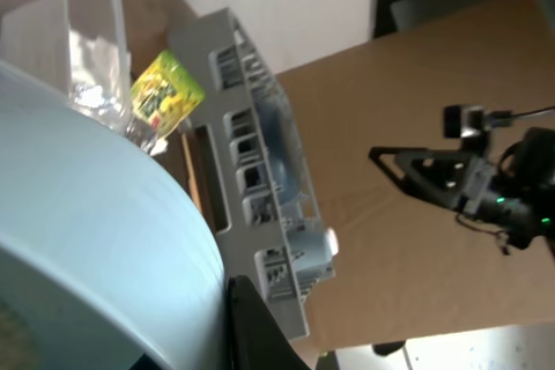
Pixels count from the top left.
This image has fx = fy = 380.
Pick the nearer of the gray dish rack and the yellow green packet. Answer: The yellow green packet.
